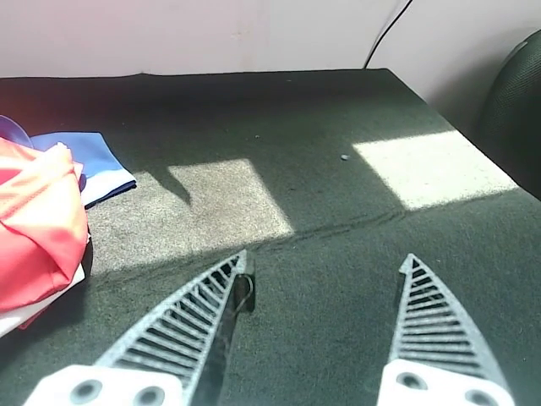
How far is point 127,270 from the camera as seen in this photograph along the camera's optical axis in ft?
1.019

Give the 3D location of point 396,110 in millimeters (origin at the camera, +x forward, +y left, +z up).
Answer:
(571, -193, 129)

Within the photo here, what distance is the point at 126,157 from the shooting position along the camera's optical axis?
404mm

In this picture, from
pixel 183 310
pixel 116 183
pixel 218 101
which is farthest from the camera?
pixel 218 101

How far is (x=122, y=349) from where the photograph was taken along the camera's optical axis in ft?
0.291

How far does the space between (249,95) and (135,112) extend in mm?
158

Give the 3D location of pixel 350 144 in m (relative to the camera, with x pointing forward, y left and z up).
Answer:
(0.491, -0.108, 0.068)

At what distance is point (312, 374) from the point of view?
0.277 metres

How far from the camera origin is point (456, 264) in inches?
14.72

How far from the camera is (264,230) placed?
365 millimetres

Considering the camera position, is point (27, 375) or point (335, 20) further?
point (335, 20)

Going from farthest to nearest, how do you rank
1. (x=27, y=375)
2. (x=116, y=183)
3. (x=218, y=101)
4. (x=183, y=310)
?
(x=218, y=101), (x=116, y=183), (x=27, y=375), (x=183, y=310)

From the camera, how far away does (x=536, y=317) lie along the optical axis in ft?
1.127

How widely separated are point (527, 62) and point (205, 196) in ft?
1.925

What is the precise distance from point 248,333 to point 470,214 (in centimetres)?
29.0

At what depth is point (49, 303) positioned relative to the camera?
0.266 metres

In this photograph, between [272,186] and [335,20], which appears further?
[335,20]

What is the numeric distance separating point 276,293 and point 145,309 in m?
0.103

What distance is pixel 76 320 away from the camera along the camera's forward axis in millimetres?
276

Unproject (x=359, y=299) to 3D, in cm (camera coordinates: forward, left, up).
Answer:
(32.7, -8.0, -8.6)

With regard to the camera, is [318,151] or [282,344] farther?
[318,151]

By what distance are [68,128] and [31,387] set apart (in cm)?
27.6

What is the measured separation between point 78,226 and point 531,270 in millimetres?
419
